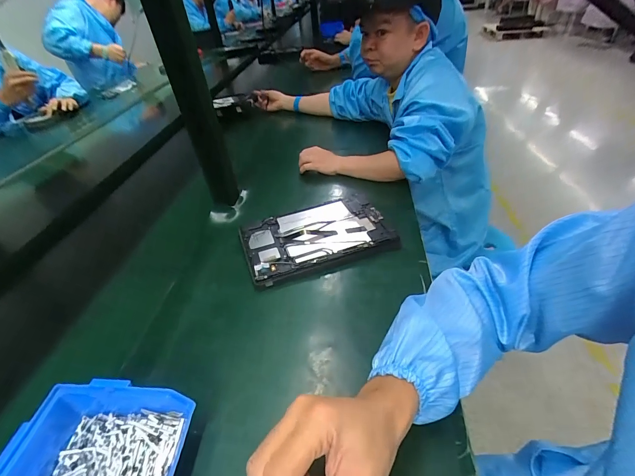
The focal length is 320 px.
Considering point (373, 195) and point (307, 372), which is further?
point (373, 195)

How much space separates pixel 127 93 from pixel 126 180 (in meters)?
0.915

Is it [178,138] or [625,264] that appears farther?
[178,138]

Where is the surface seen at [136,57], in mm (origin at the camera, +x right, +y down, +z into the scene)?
(-962, -960, 1691)

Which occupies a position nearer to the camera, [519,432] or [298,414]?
[298,414]

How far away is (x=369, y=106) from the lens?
0.871 m

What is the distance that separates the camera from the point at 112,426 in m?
0.314

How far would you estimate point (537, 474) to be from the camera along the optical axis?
0.377 meters

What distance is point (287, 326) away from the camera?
429 millimetres

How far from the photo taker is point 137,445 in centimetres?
30.1

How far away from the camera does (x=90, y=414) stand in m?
0.332

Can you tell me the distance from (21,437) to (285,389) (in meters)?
0.235

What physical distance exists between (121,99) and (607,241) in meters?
1.680

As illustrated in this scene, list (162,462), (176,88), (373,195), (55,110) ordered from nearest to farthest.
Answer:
(162,462), (176,88), (373,195), (55,110)

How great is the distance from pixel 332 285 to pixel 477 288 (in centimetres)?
19.3

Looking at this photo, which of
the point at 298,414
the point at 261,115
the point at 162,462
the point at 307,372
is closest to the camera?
the point at 298,414

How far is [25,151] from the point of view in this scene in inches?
47.36

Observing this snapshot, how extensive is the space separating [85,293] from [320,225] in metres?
0.704

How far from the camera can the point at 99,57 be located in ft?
5.390

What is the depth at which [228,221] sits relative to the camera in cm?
60.6

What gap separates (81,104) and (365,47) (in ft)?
4.111

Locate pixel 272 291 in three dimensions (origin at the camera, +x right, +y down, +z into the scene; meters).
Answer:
(-0.065, 0.078, 0.469)

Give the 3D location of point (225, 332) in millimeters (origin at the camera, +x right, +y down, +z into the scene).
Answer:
(-124, 128, 430)
